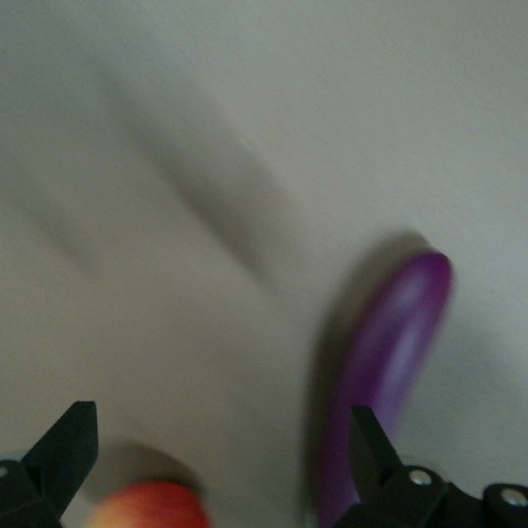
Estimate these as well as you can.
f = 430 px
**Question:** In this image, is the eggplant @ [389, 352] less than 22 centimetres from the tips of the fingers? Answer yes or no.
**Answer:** Yes

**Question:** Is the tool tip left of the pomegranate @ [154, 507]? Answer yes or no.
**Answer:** No

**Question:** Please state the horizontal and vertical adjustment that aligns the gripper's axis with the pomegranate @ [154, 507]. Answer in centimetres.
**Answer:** Move 4.5 centimetres left and 8.4 centimetres down.

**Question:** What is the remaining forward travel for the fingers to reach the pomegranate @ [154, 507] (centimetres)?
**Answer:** About 7.6 centimetres along the axis.

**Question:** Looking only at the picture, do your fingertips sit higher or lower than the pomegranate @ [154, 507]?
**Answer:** In the picture, the fingertips appear higher than the pomegranate @ [154, 507].

